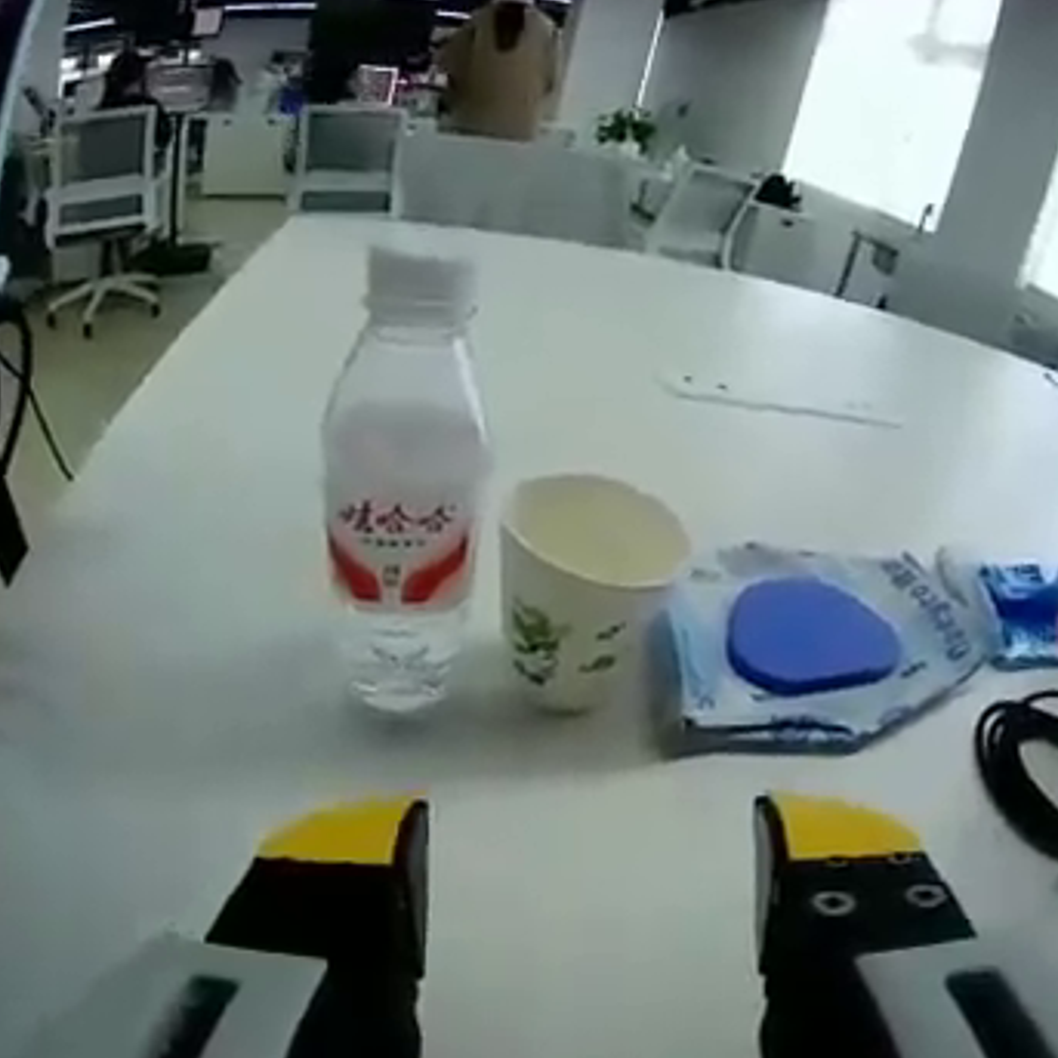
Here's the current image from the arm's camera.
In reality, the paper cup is 0.061 metres wide.
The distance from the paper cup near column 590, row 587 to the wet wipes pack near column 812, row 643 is 0.159 metres.
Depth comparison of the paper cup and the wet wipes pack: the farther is the wet wipes pack.
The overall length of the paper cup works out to 0.096 metres.
